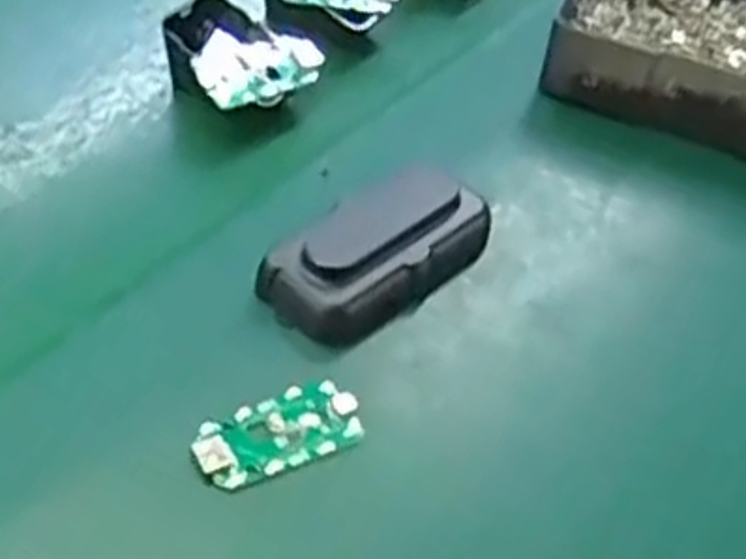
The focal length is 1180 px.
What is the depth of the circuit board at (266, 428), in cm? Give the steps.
Endpoints: (195, 466), (358, 402)
Real size ≈ 6.7 cm
Apparent size = √((358 - 195)² + (466 - 402)²) = 175 px
Distance = focal length × real size / apparent size = 1180 × 6.7 / 175 = 45.2 cm
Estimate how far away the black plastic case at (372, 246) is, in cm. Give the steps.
Endpoints: (281, 320), (473, 190)
Real size ≈ 10.0 cm
Apparent size = √((473 - 281)² + (320 - 190)²) = 232 px
Distance = focal length × real size / apparent size = 1180 × 10.0 / 232 = 50.9 cm
